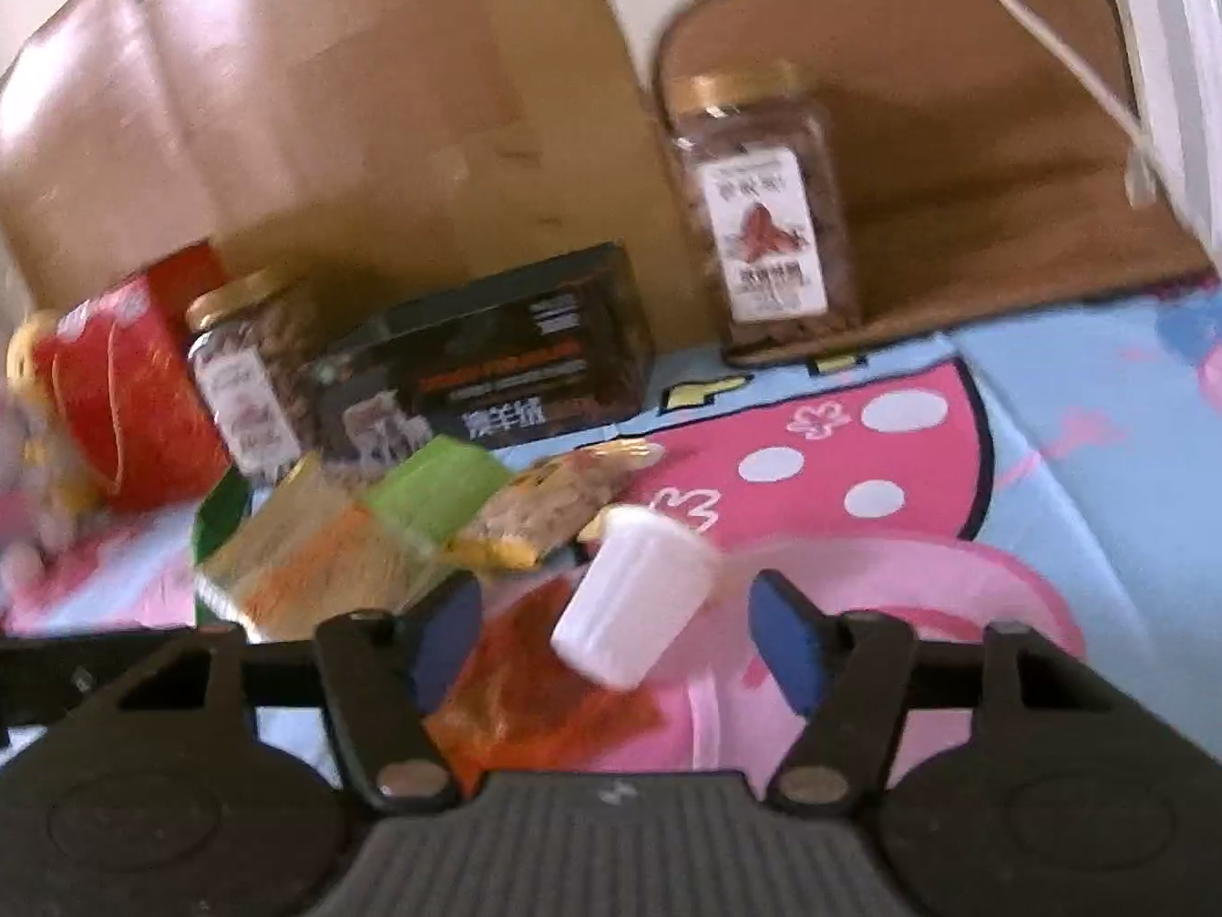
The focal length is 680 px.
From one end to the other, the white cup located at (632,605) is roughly 5.3 cm.
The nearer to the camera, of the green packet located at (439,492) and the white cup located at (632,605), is the white cup.
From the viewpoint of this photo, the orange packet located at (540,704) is 19.2 cm away.
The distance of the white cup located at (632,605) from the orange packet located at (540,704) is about 4.3 cm.
